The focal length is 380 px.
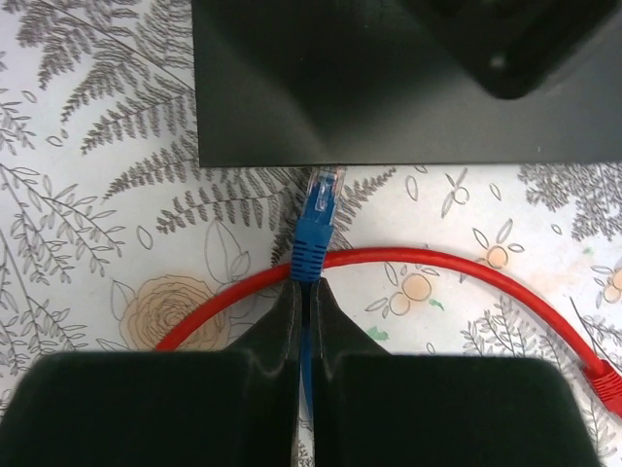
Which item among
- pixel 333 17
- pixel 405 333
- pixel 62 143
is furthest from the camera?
pixel 405 333

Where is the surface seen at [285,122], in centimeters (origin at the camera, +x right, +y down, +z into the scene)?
(-0.8, -3.6, 11.8)

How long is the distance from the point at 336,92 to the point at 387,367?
101 millimetres

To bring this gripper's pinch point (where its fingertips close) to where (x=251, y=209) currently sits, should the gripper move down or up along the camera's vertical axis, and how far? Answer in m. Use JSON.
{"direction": "up", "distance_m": 0.030}

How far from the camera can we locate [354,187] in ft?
0.492

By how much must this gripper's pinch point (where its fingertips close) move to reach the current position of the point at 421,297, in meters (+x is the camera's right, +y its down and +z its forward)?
(0.047, 0.006, 0.010)

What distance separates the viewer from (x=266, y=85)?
0.116m

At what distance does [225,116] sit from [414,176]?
0.077 metres

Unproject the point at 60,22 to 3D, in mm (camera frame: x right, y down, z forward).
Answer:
(-87, -75, 131)

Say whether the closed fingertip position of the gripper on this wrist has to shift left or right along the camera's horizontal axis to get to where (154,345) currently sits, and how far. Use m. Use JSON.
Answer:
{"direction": "left", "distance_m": 0.061}

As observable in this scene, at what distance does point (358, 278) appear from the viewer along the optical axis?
156 millimetres

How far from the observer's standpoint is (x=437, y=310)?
0.529 ft

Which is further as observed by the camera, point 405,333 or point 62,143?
point 405,333

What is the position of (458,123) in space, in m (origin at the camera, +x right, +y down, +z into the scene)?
(0.048, -0.037, 0.124)

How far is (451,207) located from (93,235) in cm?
14.0

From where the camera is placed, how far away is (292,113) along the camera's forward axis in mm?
117

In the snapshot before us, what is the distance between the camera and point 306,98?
0.117 meters

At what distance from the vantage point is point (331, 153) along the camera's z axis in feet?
0.397

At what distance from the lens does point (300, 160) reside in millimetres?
120

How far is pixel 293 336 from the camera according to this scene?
0.090 meters

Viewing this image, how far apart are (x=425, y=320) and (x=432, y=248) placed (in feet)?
0.101

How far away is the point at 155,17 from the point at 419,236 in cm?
12.8

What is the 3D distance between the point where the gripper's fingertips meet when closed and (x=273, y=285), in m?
0.014

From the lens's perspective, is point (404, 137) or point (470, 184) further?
point (470, 184)

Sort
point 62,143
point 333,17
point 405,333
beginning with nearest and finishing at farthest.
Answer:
1. point 333,17
2. point 62,143
3. point 405,333

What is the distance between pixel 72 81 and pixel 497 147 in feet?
0.491
